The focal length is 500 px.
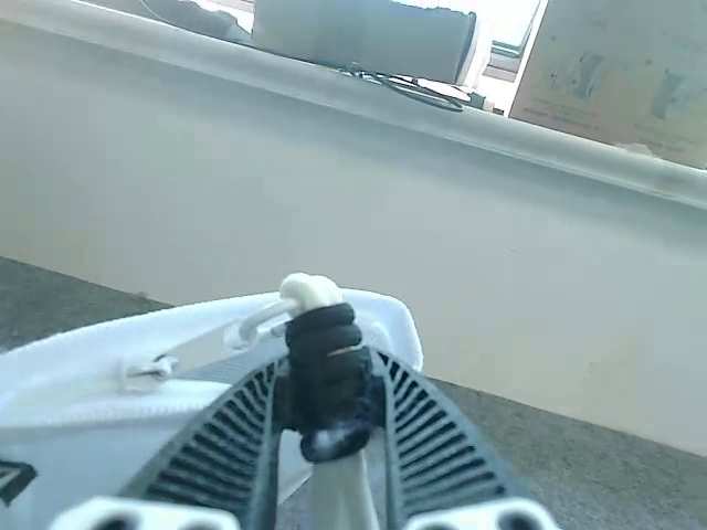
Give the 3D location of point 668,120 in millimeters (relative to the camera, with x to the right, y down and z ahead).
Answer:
(291, -140, 483)

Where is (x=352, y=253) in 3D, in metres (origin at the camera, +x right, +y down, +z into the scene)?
(-0.015, -0.012, 0.493)

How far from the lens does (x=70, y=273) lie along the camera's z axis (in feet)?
1.64

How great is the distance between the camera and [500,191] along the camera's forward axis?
0.48 meters

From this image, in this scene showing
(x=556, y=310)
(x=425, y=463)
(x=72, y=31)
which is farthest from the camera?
(x=556, y=310)

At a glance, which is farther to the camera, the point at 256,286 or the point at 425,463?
the point at 256,286

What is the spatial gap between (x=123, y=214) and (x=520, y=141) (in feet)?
1.25

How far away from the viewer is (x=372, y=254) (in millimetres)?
495

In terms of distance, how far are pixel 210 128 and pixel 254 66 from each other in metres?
0.07

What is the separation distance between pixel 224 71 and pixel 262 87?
0.03 metres

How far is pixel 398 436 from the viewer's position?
9.7cm

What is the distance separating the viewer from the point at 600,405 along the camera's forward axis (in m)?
0.56

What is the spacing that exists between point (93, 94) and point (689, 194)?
53.4cm

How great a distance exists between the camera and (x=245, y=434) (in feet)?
0.32

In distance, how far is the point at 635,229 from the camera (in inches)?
19.28

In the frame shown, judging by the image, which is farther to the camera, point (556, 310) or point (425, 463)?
point (556, 310)

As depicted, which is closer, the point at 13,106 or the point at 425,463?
the point at 425,463

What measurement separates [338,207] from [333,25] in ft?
0.51

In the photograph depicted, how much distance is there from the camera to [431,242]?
49.5 cm

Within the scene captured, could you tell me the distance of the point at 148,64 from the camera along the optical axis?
1.401 feet

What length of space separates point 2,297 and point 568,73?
57.7cm

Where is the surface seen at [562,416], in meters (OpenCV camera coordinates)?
(0.216, 0.168, 0.555)

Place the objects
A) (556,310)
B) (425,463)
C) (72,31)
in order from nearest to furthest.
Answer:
(425,463)
(72,31)
(556,310)
